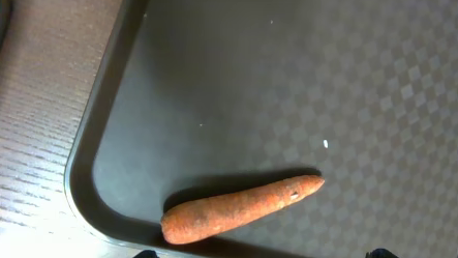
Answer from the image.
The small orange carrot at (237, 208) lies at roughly 24.2 centimetres from the camera.
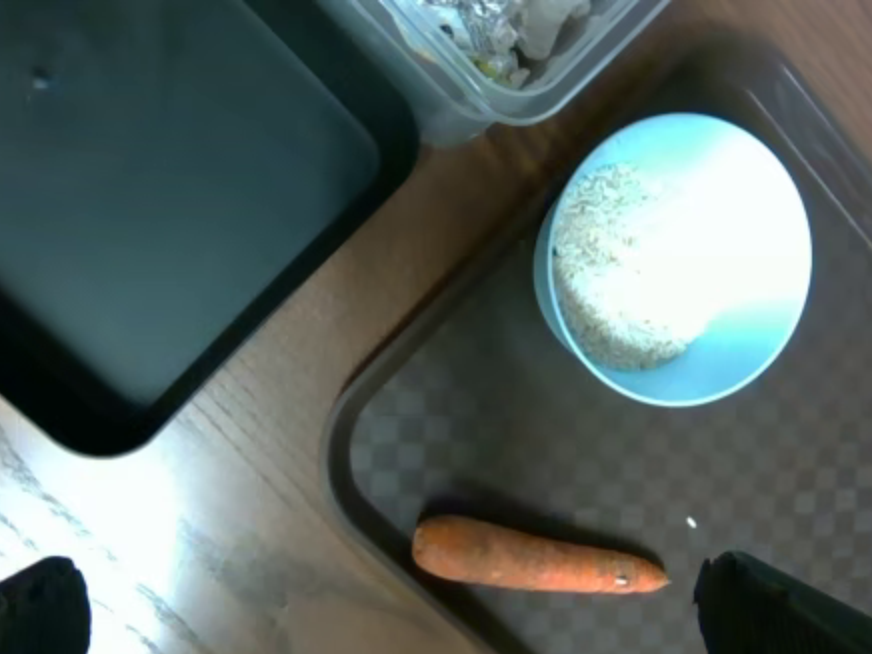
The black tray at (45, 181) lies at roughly 26.6 centimetres from the camera.
